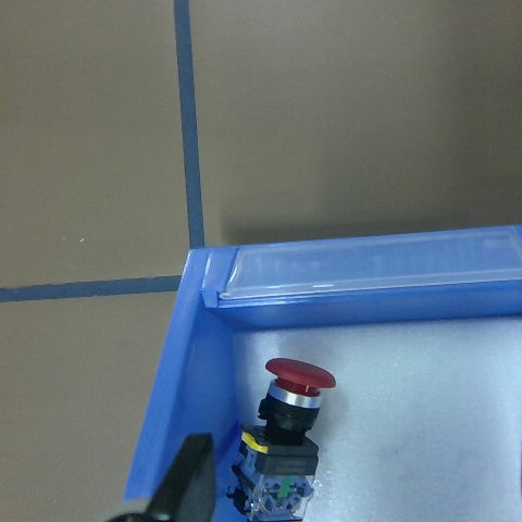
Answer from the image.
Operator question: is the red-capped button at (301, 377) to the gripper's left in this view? yes
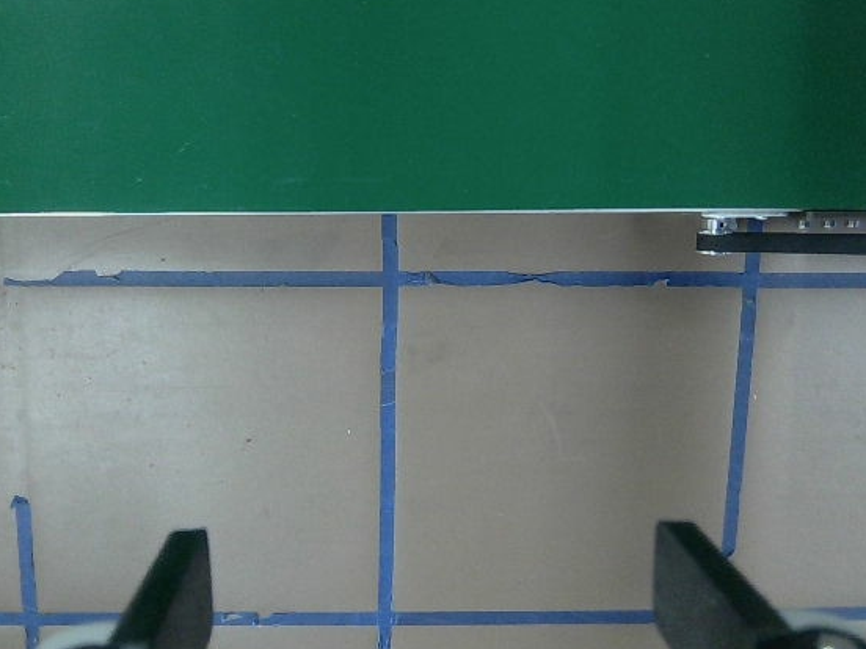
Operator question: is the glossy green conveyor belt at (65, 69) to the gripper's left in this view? yes
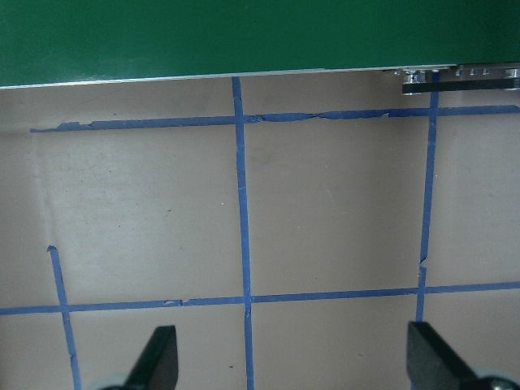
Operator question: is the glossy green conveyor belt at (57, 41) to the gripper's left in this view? yes
